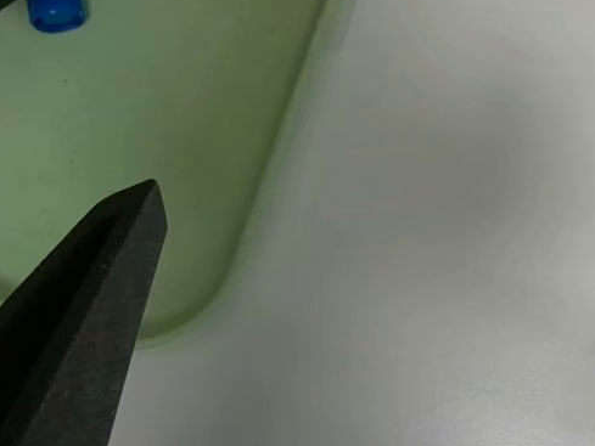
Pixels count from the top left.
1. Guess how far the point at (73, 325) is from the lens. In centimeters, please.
~9.1 cm
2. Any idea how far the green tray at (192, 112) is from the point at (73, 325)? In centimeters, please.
~17.1 cm
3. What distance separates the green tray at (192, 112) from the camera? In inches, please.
~10.0 in
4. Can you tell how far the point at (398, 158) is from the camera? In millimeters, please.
~247 mm
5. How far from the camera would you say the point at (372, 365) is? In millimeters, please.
~242 mm
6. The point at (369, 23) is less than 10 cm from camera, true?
No
